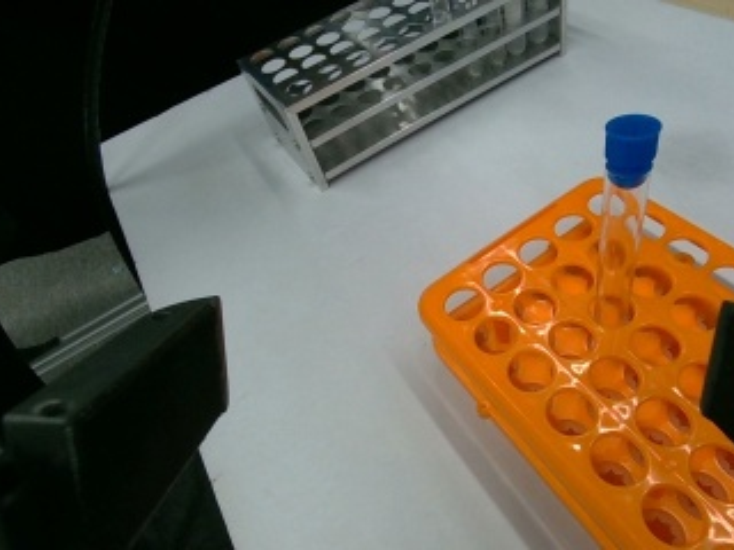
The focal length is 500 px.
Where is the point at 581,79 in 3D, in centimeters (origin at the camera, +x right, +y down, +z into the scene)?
(17.3, -15.8, 38.6)

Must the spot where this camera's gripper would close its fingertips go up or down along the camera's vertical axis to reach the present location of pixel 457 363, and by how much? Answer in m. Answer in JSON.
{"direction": "down", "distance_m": 0.030}

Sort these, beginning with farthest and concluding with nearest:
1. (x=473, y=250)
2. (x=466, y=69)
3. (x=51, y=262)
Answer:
(x=51, y=262), (x=466, y=69), (x=473, y=250)

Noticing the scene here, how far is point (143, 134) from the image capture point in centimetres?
52.1

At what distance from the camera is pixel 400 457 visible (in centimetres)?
23.7

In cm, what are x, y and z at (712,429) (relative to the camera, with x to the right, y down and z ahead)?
(11.8, 5.3, 15.9)

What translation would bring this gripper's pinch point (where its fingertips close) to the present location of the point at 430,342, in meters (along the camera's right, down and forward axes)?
(0.016, 0.029, 0.162)

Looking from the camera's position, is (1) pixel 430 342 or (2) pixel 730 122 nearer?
(1) pixel 430 342

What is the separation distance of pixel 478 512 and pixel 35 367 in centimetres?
143.7

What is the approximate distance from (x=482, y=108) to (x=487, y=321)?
243 millimetres

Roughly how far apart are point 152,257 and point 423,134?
0.228 meters

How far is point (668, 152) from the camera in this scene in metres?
0.310

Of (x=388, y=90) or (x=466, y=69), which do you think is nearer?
(x=388, y=90)

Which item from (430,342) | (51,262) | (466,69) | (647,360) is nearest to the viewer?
(647,360)

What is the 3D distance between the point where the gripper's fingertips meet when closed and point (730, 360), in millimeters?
54

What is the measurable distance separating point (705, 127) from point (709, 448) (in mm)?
250

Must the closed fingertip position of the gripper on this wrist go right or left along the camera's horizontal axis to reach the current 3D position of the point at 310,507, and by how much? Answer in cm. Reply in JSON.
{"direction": "left", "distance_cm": 4.5}

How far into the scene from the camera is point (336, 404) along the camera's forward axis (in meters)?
0.265

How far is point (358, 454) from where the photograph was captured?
0.801 ft

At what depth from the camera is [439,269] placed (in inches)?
11.97

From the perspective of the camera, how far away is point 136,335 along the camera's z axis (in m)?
0.080

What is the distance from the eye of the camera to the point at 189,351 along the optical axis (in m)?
0.082

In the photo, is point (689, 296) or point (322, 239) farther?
point (322, 239)

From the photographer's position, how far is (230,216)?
1.297 ft

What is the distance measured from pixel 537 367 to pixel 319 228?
203 mm

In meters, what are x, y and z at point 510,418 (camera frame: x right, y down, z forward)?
(0.056, 0.056, 0.189)

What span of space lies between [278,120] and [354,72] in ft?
0.250
